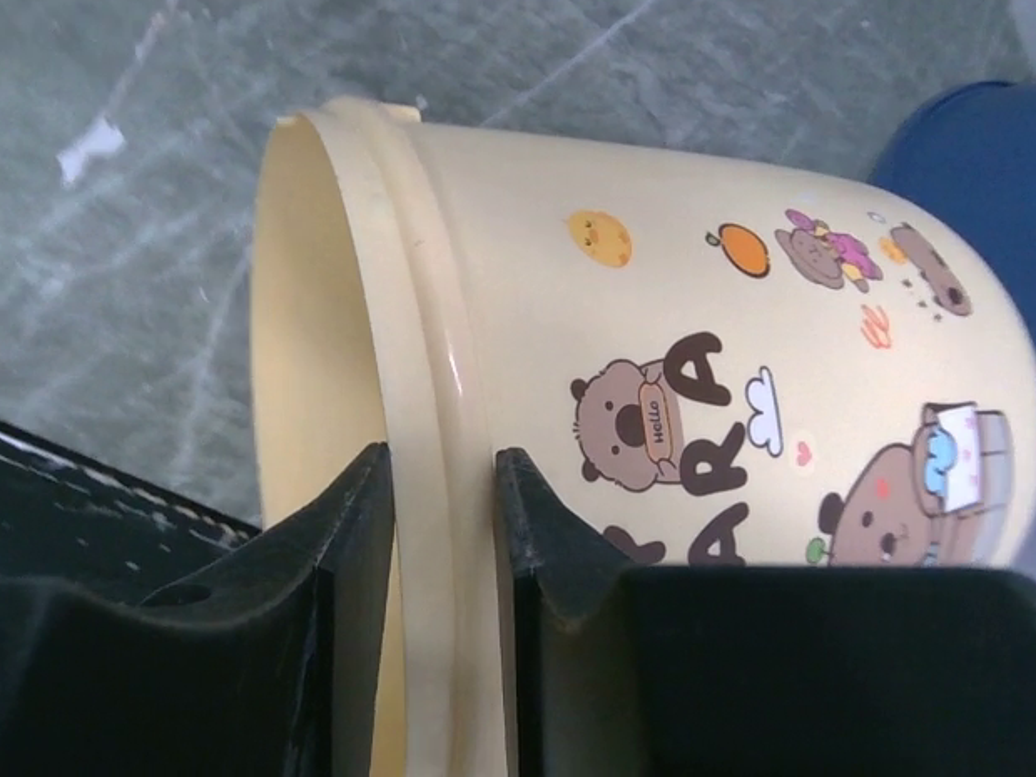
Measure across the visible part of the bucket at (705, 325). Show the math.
Physical size ≈ 25.1 cm
Edges: (262, 503), (933, 219)
Apparent size = √((933 − 262)² + (503 − 219)²) = 729 px
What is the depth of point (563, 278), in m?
0.16
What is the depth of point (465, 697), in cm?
14.1
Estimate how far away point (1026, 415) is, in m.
0.21
